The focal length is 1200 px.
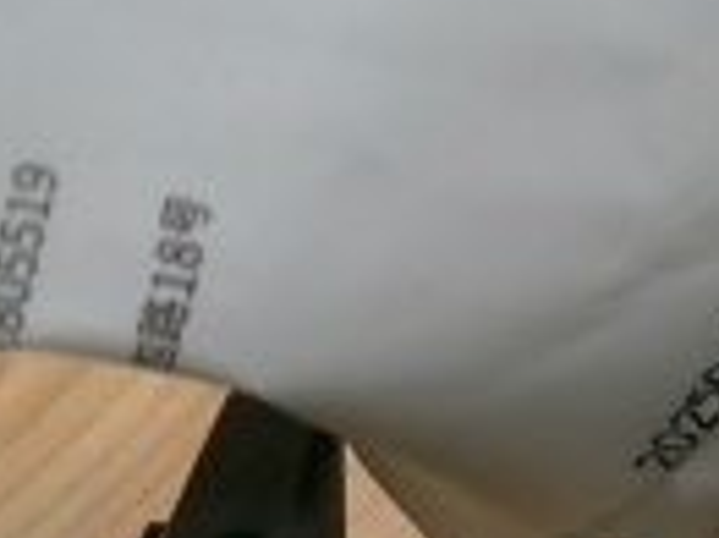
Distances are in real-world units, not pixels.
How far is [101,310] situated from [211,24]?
1.7cm

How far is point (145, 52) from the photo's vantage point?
6.9 centimetres

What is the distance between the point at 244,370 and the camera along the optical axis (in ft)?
0.21

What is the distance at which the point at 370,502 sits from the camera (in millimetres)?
239

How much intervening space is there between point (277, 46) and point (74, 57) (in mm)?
11

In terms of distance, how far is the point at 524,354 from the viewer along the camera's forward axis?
6.7 cm

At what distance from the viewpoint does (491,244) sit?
0.07 m

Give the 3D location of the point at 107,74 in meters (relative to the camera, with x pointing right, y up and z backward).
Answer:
(-0.014, 0.011, -0.069)

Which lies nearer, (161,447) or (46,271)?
(46,271)

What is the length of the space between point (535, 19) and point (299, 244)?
0.02 meters

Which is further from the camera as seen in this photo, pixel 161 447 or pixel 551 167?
pixel 161 447

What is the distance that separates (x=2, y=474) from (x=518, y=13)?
202mm

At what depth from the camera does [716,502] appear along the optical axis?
76mm

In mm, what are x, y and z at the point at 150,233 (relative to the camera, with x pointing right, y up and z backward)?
(-11, 2, -66)

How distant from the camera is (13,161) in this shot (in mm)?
68

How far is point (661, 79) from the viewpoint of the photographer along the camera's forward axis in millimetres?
64

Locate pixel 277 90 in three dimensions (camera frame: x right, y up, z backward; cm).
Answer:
(-0.5, 1.0, -7.0)

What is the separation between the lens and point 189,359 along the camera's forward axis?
2.47 inches
